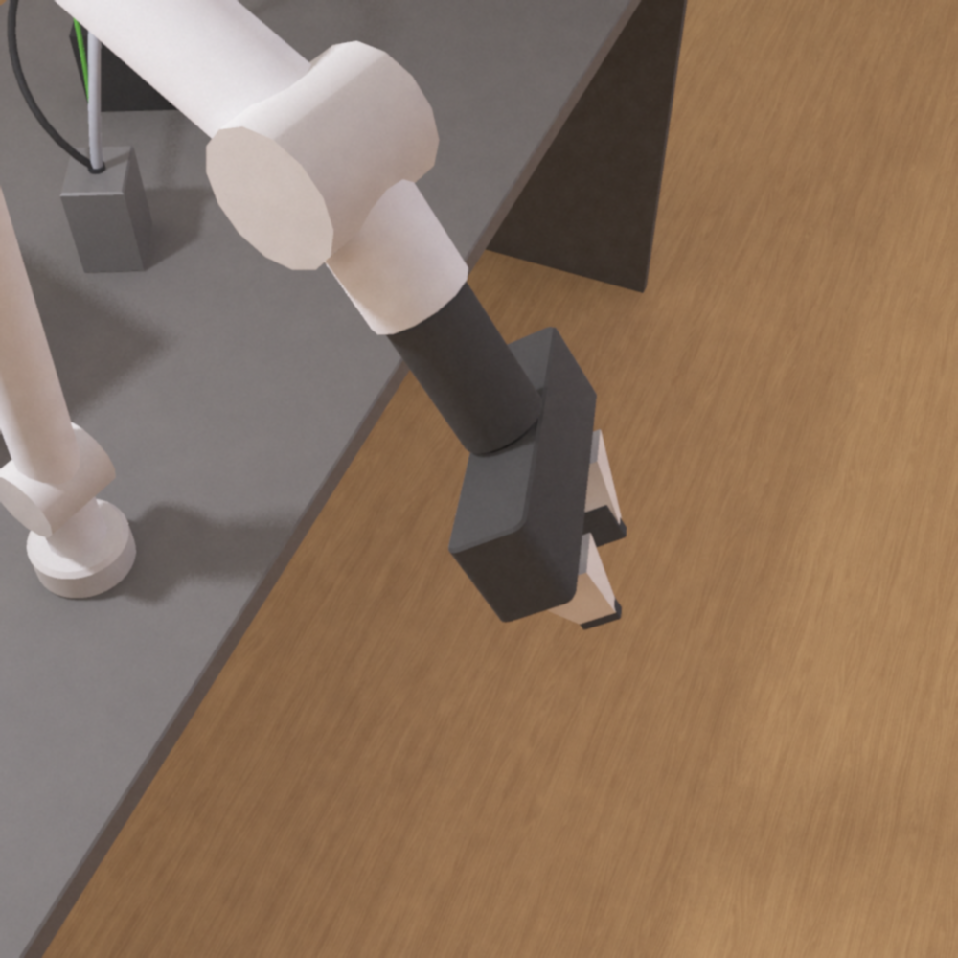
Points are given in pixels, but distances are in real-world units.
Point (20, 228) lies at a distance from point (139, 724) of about 0.6 metres.
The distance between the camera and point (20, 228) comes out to 1.3 metres.
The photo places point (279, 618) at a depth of 1.9 metres.
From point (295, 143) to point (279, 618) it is 1.5 metres.
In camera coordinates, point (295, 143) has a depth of 0.4 metres.
